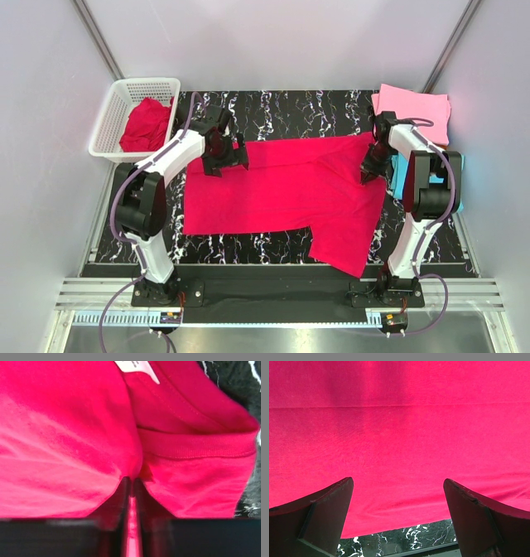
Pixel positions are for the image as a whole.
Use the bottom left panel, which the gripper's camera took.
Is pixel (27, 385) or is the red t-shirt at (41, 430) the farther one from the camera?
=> The red t-shirt at (41, 430).
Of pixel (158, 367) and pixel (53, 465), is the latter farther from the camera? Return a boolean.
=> True
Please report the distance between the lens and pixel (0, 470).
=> 195 millimeters.
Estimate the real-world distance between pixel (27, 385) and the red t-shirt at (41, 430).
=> 31 millimeters.
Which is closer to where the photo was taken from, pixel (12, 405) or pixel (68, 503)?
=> Pixel (12, 405).
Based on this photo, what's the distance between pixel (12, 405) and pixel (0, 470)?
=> 94 millimeters.
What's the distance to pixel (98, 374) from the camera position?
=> 109 millimeters.
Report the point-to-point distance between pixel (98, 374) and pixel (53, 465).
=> 99 millimeters.
